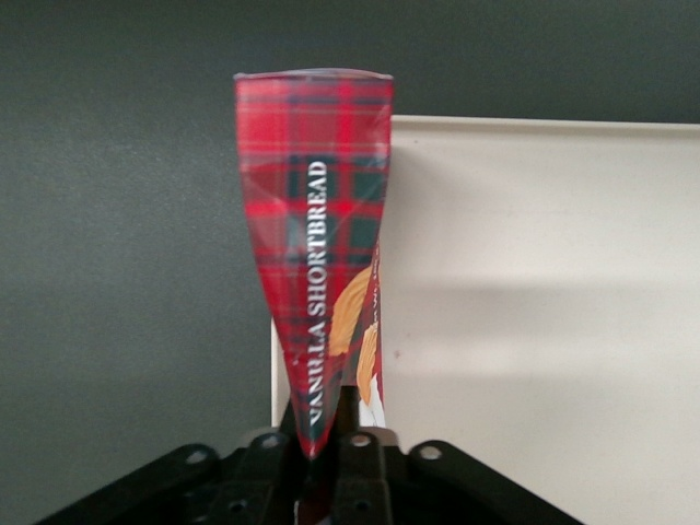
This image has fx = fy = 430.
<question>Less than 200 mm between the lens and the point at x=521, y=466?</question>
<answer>nope</answer>
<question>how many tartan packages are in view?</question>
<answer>Just one</answer>
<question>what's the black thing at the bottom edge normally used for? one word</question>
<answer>Gripping</answer>
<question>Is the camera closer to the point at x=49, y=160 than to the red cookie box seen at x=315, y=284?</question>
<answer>nope</answer>
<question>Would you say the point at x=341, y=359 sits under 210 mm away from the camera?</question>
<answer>yep</answer>
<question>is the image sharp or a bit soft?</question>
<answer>It's a bit soft and grainy, but the big white lettering is still readable.</answer>
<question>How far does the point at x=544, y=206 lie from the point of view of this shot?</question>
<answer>246 mm</answer>
